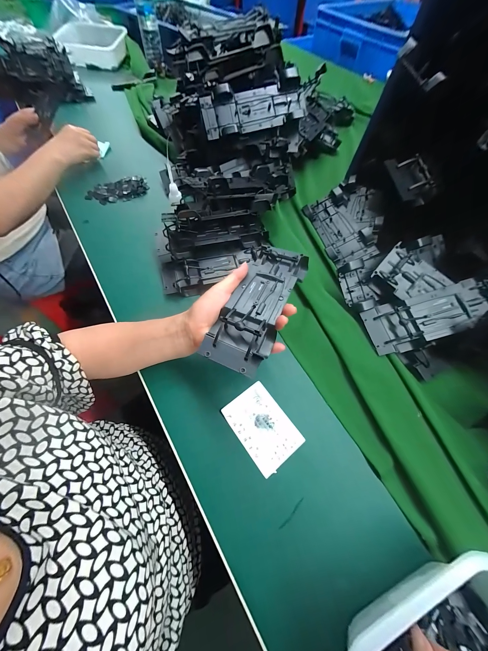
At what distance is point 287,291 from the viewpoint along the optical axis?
276 millimetres

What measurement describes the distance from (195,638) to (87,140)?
5.241ft

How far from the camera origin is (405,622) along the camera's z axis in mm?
172

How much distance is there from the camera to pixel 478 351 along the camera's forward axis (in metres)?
0.312

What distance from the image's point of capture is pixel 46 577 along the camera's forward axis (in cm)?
15.3

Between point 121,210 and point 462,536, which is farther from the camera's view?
point 121,210

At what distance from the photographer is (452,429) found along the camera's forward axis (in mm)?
298

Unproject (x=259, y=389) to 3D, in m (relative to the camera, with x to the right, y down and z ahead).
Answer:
(0.023, 0.094, 0.313)

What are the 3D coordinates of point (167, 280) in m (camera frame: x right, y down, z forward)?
(-0.136, -0.079, 0.378)

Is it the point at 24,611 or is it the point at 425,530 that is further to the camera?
the point at 425,530

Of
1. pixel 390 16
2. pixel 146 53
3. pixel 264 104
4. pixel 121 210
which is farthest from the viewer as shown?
pixel 390 16

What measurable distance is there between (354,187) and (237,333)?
18.26 inches

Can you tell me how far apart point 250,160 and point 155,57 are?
2.650ft

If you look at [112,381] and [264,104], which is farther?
[112,381]

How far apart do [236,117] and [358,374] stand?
0.505m

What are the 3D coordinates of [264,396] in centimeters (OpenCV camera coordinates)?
(3.0, 10.3, 31.0)

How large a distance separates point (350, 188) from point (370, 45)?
37.09 inches

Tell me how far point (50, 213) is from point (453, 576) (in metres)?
1.079

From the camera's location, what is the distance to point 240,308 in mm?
266

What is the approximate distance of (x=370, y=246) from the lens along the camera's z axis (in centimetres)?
39.2

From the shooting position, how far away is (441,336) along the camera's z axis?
1.020ft

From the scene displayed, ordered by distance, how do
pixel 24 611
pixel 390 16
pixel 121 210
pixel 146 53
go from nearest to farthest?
pixel 24 611
pixel 121 210
pixel 146 53
pixel 390 16

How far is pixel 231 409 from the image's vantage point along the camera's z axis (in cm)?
29.9
